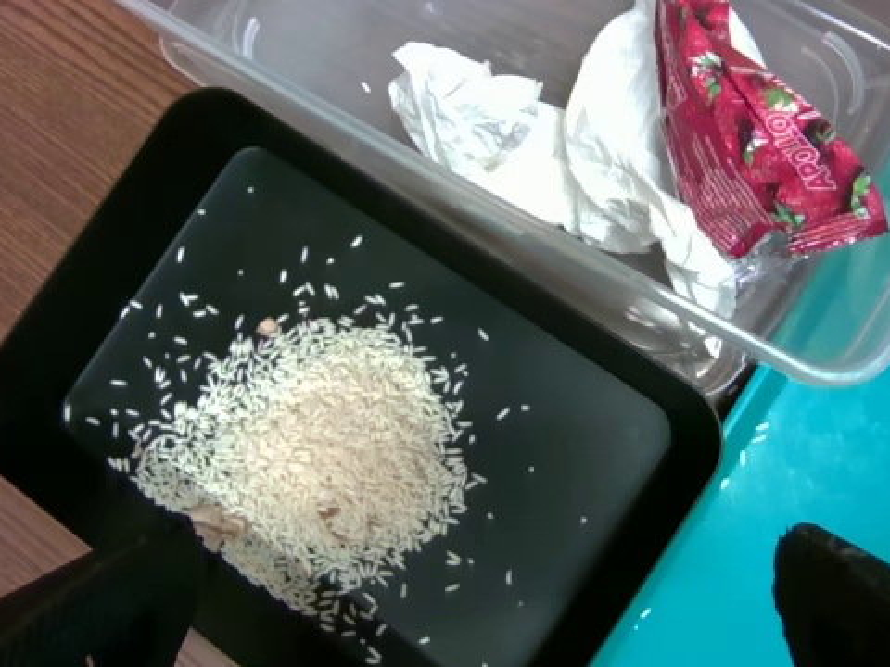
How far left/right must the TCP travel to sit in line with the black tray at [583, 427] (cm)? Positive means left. -4.0
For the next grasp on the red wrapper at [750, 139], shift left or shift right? right
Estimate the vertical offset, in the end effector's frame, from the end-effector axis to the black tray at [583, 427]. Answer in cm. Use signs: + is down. 8.1
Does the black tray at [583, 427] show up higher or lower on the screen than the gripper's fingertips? higher
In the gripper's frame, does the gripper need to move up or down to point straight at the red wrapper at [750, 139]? up
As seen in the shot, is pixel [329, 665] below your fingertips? yes
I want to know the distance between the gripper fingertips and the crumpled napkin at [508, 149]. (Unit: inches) 6.7
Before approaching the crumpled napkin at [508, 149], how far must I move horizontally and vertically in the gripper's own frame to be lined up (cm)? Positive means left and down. -0.7, -3.4
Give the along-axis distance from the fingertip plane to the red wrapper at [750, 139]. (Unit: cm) 14.8
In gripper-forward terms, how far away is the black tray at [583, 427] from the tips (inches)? 5.9
